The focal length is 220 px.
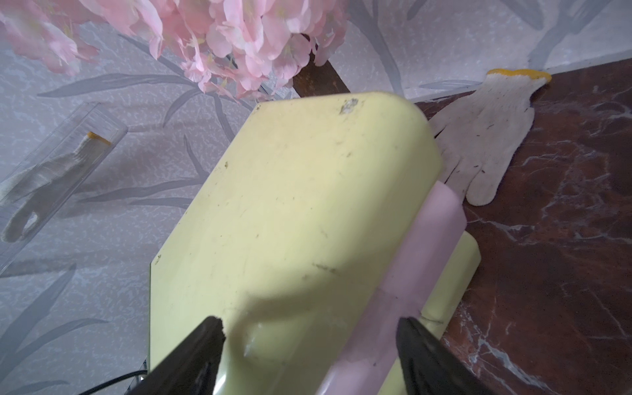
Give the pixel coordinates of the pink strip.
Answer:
(428, 255)

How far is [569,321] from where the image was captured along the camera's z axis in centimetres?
18.7

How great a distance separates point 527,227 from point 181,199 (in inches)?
26.51

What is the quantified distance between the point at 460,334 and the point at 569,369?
7.2 cm

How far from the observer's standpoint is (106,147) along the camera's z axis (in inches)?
15.87

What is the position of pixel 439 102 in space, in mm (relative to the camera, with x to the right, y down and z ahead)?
(233, -160, 393)

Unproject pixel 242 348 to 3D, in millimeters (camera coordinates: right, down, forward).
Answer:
(-29, 60, 96)

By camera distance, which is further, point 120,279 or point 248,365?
point 120,279

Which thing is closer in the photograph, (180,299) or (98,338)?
(180,299)

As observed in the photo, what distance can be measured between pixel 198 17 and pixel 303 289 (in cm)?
19.9

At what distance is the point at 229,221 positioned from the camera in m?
0.156

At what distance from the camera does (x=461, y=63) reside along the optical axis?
14.62 inches

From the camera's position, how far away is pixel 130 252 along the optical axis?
1.750 feet

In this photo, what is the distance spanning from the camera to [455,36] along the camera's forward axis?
1.135ft

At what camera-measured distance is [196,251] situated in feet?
0.565

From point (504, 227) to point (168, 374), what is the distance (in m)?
0.315

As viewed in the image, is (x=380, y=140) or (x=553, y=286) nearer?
(x=380, y=140)

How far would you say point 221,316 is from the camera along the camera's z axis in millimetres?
111
